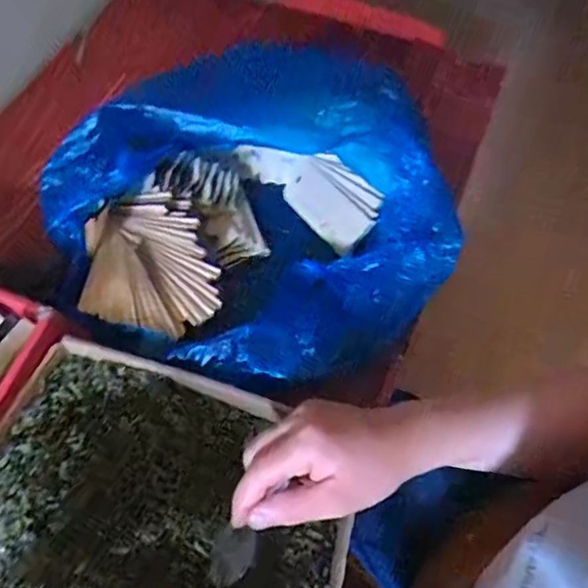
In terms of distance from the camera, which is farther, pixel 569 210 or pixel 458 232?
pixel 458 232

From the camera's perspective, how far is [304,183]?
1.988 ft

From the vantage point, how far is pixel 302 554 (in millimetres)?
395

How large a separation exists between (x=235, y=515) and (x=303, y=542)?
75 mm

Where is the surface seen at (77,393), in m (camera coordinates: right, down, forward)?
(-0.181, 0.083, 0.442)

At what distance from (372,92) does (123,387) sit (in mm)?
339

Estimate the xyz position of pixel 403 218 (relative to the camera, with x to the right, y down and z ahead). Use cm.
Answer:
(10.8, -7.4, 51.9)

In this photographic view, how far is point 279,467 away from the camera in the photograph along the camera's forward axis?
13.41 inches

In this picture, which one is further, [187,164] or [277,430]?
[187,164]

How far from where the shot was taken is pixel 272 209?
1.990 ft

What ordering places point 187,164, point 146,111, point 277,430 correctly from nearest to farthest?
point 277,430
point 146,111
point 187,164

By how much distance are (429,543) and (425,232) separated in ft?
1.127

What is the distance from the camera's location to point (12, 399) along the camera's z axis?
0.412m

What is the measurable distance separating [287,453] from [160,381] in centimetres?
14.6

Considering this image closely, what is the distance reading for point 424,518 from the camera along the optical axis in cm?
59.2

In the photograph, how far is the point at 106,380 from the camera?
439 millimetres

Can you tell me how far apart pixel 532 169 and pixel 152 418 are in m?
0.340

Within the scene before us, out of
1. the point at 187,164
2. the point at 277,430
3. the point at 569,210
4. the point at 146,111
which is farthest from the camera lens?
the point at 187,164

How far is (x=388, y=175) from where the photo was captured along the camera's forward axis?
0.510m

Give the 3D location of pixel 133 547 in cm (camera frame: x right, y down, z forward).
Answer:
(-11.8, 18.6, 38.8)

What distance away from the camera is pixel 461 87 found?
381 mm

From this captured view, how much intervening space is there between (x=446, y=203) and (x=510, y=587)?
12.90 inches
